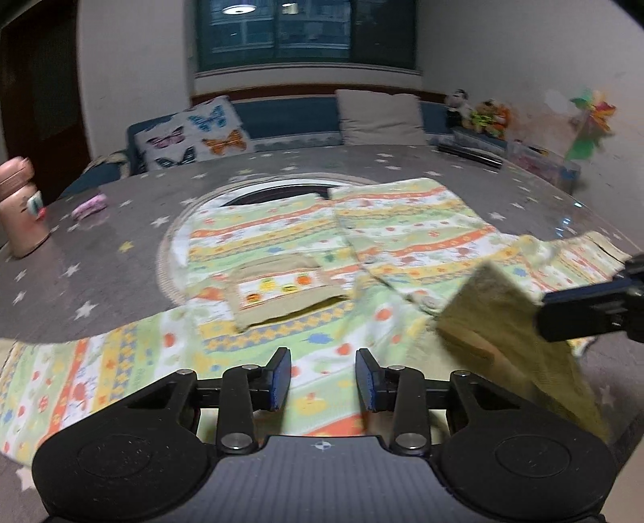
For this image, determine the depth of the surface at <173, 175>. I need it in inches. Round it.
Approx. 19 in
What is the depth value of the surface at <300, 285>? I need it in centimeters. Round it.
Approx. 23 cm
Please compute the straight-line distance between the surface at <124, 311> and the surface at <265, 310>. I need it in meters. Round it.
Approx. 0.12 m
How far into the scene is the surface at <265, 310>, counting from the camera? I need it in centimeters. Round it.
Approx. 20 cm
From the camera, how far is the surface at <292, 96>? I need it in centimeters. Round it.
Approx. 184 cm
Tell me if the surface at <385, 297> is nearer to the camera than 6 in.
No
